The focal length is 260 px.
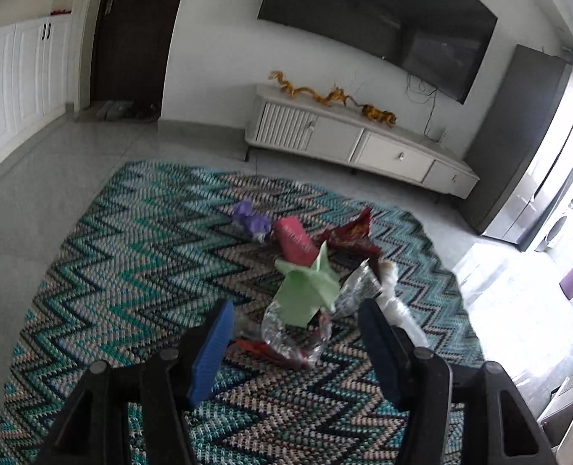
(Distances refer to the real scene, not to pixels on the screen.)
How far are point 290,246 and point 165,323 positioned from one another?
16.8 centimetres

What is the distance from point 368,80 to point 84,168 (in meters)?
1.759

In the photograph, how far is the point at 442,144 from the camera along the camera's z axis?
1743 millimetres

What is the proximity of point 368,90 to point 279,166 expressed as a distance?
2.604ft

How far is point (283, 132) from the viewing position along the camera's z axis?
1336 millimetres

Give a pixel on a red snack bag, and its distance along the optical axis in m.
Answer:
(350, 234), 0.344 m

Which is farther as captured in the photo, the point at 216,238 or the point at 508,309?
the point at 508,309

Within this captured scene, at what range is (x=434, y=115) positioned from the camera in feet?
5.221

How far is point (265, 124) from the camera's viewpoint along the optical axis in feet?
4.227

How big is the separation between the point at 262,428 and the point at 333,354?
10.6 cm

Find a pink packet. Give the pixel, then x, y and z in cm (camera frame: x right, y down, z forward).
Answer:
[296, 240], at (1.1, 0.9, 30.8)

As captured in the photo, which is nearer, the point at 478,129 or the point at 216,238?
the point at 216,238

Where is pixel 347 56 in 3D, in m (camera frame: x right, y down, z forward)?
(0.364, -1.081, 1.282)

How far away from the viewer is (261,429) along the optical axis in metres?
0.168

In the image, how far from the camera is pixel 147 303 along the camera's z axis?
225mm

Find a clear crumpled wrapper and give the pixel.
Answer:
[283,336]

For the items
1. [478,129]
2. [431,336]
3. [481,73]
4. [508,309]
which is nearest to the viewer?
[431,336]

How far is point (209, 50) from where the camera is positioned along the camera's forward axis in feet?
3.889

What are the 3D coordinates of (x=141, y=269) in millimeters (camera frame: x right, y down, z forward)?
(-159, 40, 250)

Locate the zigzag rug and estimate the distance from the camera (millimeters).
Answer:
(132, 255), 260 millimeters

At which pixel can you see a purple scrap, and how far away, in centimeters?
(249, 217), 31.5 centimeters

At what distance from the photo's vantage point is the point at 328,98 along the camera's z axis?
1377 mm

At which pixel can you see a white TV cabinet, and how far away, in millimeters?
[359, 145], 1438 millimeters
